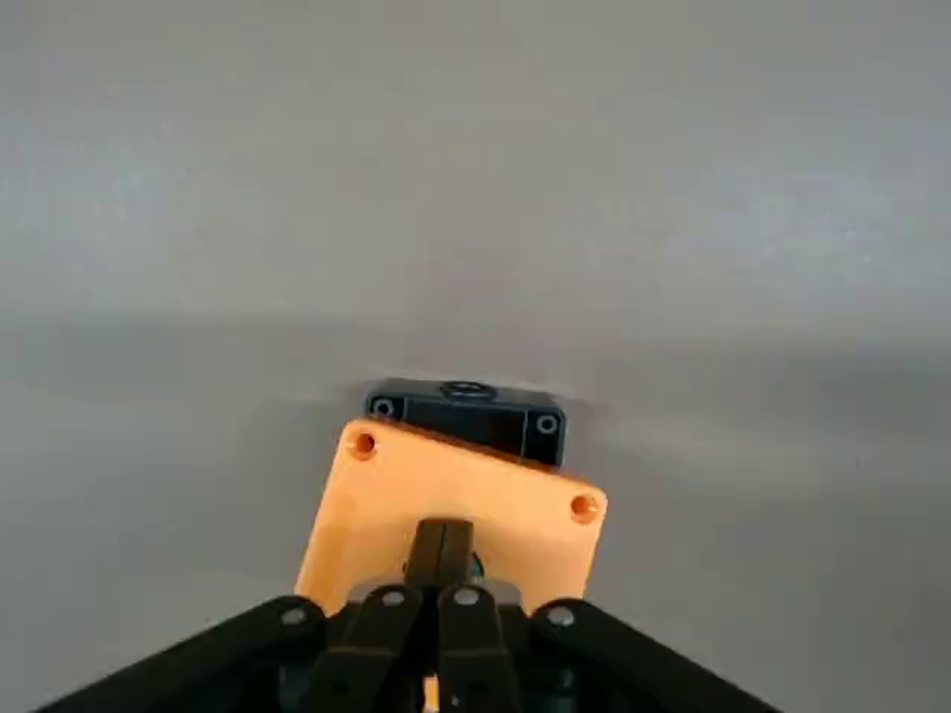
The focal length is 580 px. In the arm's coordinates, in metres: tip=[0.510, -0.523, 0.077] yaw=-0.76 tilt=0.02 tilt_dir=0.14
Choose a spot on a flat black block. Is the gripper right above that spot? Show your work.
Flat black block: pixel (465, 416)
Going straight down, the gripper lands at: (458, 469)
Offset right in the picture ≈ 0.004 m
Offset up in the picture ≈ 0.029 m
Picture right, in the arm's axes = (cos(yaw), sin(yaw)) = (cos(-0.76), sin(-0.76)) = (0.725, -0.689)
Picture up, in the arm's axes = (-sin(yaw), cos(yaw)) = (0.689, 0.725)
Move = offset right · picture right + offset up · picture up = 0.004 · (0.725, -0.689) + 0.029 · (0.689, 0.725) = (0.023, 0.018) m
Target = tip + move = (0.510, -0.523) + (0.023, 0.018) = (0.533, -0.505) m
Distance to move = √(0.023² + 0.018²) = 0.029 m
Lined up (within 0.02 m)? 0.029 ≥ 0.02, so no
